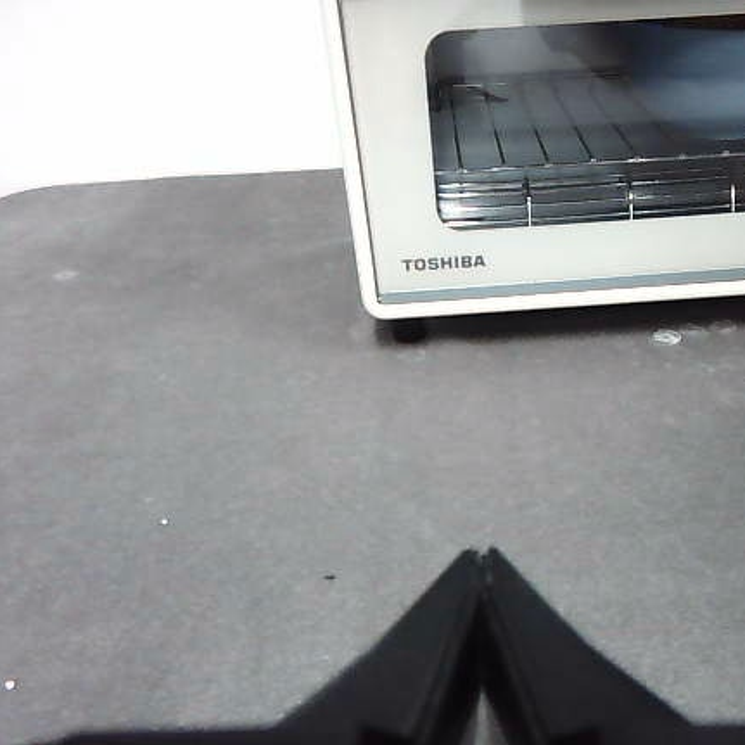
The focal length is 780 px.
Prompt: In the gripper frame, how far must I translate up or down so I'm aligned with the blue bowl seen at 726,73 in inches?
Response: Up: 3.6 inches

Prompt: How far is the blue bowl seen at 726,73 displaced sideways from the gripper fingers in inches?
Response: Right: 4.3 inches

Prompt: What distance is the blue bowl seen at 726,73 from the camera at in inches?
Response: 13.8 inches

